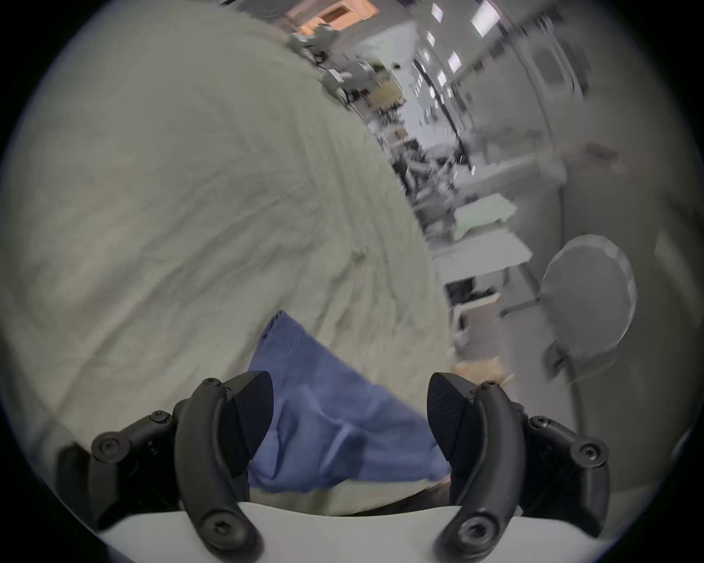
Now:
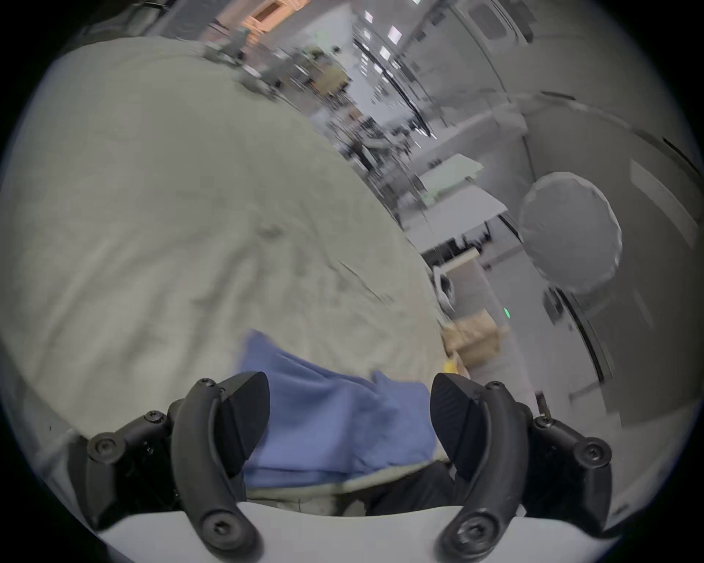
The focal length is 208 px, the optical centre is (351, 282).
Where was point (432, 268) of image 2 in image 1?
[454, 304]
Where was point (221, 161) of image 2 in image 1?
[317, 157]
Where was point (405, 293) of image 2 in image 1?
[435, 327]
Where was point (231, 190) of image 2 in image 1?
[327, 193]
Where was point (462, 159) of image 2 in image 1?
[498, 200]
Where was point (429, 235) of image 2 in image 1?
[452, 269]
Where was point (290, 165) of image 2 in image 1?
[367, 178]
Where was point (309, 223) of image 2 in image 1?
[381, 245]
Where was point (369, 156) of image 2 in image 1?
[410, 178]
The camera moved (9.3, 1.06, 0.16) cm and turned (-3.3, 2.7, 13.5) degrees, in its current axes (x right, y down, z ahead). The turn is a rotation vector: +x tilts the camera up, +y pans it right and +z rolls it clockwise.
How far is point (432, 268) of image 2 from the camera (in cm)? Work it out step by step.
In image 1: (454, 304)
Lens distortion: too large to triangulate
Estimated depth ≈ 133.5 cm
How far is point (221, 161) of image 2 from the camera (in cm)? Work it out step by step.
In image 1: (317, 157)
Lens distortion: too large to triangulate
Estimated depth ≈ 23.1 cm
